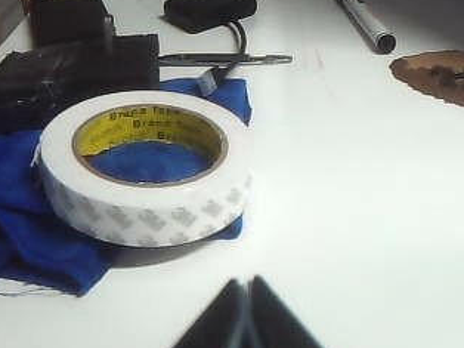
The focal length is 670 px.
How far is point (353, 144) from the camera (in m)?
0.439
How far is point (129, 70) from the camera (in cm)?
44.2
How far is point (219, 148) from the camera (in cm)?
37.9
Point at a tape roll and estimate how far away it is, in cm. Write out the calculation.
Position in the image: (110, 209)
Opposite edges: (40, 168), (248, 168)
Size in the image = 248 - 40 = 208 px
True size ≈ 10.8 cm
Depth = focal length × true size / size in the image = 670 × 10.8 / 208 = 34.8 cm
